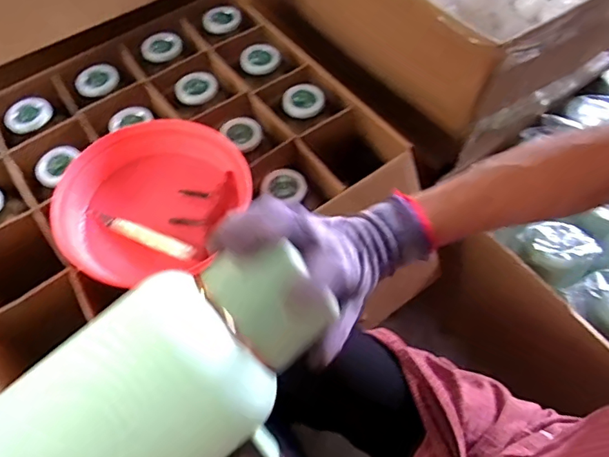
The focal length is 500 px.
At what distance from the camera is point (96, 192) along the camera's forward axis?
0.631 m

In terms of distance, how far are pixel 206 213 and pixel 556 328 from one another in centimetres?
53.2

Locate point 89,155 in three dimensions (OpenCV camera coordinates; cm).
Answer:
(-26.8, -9.2, 62.4)

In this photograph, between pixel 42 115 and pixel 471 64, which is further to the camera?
pixel 42 115

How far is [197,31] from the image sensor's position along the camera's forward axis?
814 millimetres

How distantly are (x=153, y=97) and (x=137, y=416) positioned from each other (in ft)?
1.844

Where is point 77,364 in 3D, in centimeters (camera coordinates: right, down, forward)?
(-13.4, 8.0, 29.4)

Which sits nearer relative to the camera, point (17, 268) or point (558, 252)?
point (17, 268)

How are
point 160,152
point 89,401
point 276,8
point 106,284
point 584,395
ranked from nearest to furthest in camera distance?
point 89,401
point 106,284
point 160,152
point 584,395
point 276,8

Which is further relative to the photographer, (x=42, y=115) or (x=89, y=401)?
(x=42, y=115)

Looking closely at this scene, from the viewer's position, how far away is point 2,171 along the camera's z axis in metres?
0.678

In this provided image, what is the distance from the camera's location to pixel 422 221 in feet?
1.290

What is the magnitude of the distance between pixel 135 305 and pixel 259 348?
0.279 ft

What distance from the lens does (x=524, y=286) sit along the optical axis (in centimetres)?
74.3

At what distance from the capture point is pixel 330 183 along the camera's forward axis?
2.217 feet

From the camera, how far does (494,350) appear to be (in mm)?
773

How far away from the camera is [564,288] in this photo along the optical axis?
777 millimetres

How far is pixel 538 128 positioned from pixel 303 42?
19.97 inches

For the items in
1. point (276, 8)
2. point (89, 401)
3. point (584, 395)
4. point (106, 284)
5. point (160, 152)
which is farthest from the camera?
point (276, 8)

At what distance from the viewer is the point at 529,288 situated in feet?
2.433

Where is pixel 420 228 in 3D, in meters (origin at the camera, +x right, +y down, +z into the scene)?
(0.092, 0.000, 0.393)

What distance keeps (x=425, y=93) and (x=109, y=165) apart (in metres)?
0.463

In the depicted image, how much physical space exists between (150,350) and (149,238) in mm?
332
